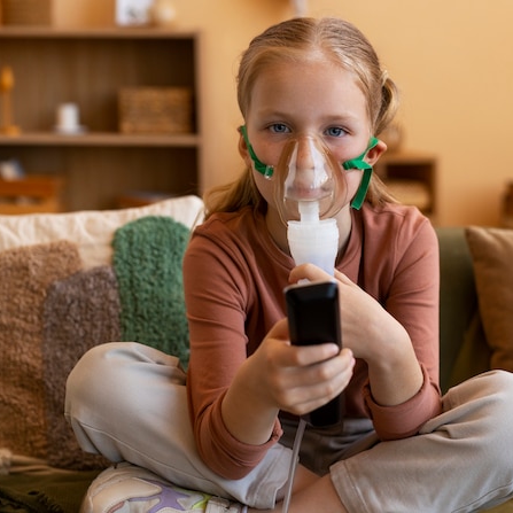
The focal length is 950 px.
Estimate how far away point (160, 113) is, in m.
3.81
